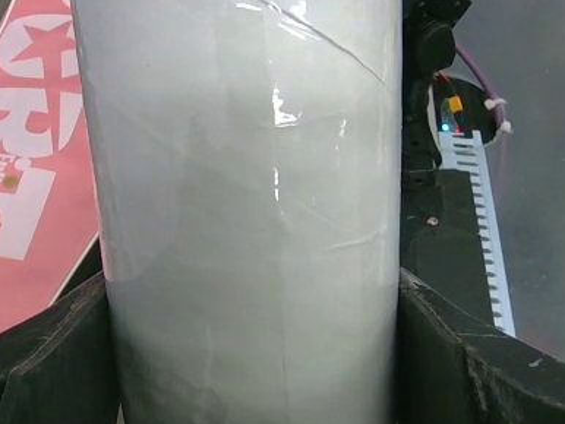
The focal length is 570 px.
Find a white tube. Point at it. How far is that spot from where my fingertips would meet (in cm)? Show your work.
Where the fingertips would meet: pixel (256, 281), depth ≈ 14.9 cm
White tube: pixel (246, 149), depth ≈ 9.0 cm
Forward = object depth - fingertip depth = 9.0 - 14.9 = -5.9 cm
Right of the fingertips ≈ -0.2 cm
Down from the fingertips ≈ -2.8 cm
Total distance = √(forward² + right² + down²) = √((-5.9)² + (-0.2)² + (-2.8)²) = 6.5 cm
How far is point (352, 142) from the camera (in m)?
0.096
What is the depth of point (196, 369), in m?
0.103
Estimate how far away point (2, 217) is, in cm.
43.5
